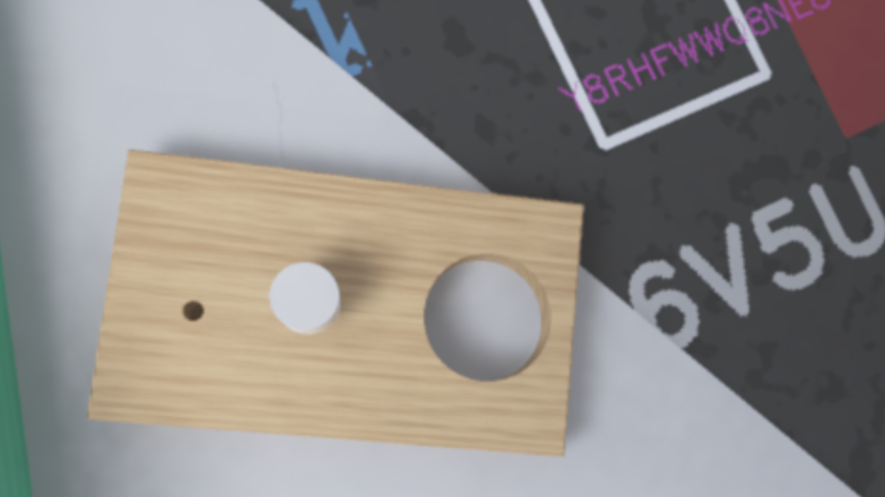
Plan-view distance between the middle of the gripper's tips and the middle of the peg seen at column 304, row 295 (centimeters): 4.6 cm
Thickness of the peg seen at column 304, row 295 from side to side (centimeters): 1.3 cm
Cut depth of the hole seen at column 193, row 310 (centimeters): 0.8 cm
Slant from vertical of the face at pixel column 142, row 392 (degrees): 90 degrees
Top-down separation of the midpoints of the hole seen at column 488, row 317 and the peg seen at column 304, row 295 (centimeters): 3.9 cm
